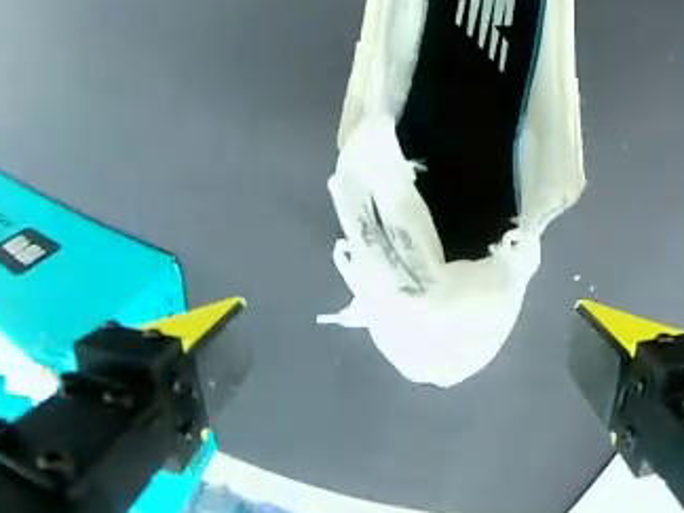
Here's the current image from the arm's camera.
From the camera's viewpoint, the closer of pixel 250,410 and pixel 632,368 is pixel 632,368.
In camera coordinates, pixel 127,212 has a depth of 34.8 centimeters.
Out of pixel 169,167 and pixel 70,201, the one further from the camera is pixel 70,201.
